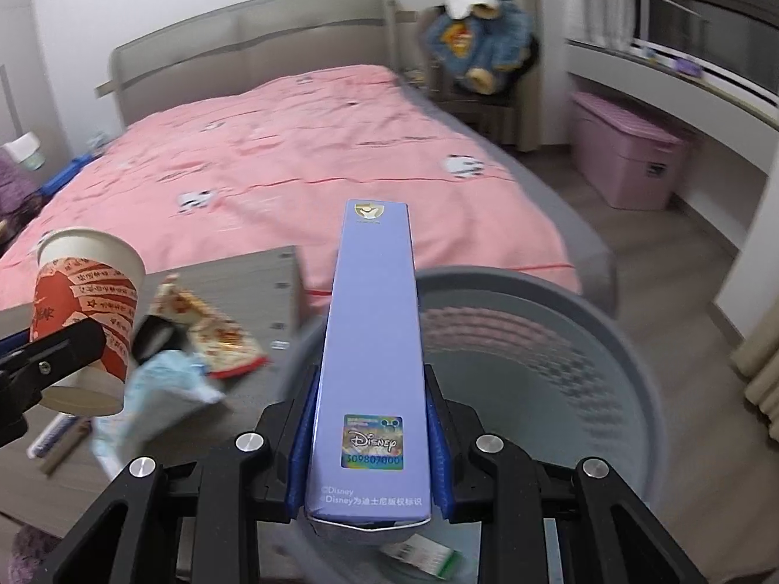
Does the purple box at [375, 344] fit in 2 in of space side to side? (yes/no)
Yes
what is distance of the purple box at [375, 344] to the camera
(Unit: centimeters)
The purple box at [375, 344] sits about 11.4 cm away.
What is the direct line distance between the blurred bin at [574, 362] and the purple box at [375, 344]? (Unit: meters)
Somewhere around 0.226 m.
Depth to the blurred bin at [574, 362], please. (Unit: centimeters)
About 25.8 cm.
